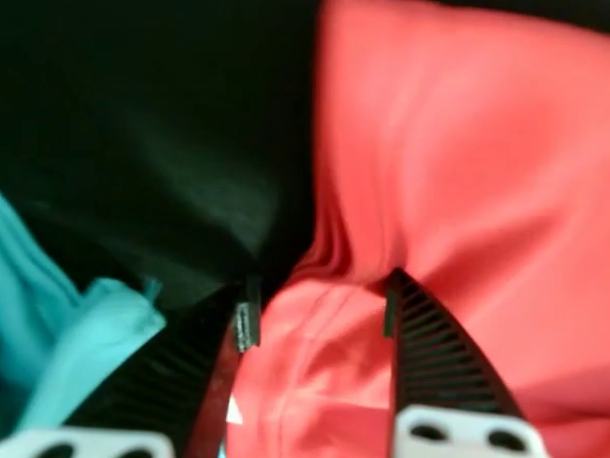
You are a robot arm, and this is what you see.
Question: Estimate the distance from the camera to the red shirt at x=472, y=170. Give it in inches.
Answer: It's 5.0 inches away.

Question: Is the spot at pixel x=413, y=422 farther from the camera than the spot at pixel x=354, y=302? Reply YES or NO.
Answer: NO.

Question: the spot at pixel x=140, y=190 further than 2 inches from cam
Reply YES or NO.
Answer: YES.

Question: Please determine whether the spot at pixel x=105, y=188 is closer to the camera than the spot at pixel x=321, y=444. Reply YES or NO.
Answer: YES.

